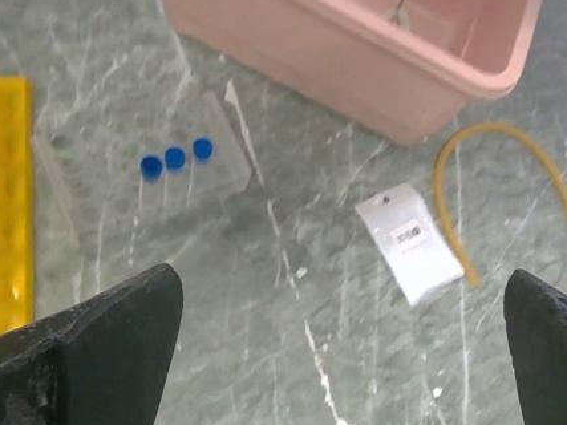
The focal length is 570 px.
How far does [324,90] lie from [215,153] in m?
0.109

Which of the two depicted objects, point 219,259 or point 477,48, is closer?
point 219,259

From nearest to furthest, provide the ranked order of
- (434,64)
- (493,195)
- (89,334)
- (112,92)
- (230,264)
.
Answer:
(89,334) < (434,64) < (230,264) < (112,92) < (493,195)

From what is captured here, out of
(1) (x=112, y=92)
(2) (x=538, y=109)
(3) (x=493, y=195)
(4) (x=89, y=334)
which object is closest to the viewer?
(4) (x=89, y=334)

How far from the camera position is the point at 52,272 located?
417 mm

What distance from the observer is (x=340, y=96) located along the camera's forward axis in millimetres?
472

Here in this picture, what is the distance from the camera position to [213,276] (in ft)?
1.434

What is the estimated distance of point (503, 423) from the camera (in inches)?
17.24

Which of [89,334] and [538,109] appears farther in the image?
[538,109]

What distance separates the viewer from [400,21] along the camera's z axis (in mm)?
552

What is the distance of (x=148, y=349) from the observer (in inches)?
5.20

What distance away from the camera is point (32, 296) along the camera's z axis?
40.5cm

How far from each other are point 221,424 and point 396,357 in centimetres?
13.9

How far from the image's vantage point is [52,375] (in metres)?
0.094

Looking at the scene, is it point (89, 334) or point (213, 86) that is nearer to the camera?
point (89, 334)

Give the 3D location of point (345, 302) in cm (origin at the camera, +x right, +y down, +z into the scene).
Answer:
(5.0, 7.0, 45.0)

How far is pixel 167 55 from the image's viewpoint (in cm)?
49.7

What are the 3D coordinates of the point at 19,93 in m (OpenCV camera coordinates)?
(-0.189, -0.086, 0.444)

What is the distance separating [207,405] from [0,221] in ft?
0.608

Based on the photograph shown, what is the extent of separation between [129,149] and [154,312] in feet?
1.121

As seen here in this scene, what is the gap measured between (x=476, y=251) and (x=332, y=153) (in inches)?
6.03

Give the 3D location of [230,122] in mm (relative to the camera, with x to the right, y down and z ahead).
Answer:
(-42, -74, 486)

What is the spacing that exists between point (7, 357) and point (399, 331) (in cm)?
38.9
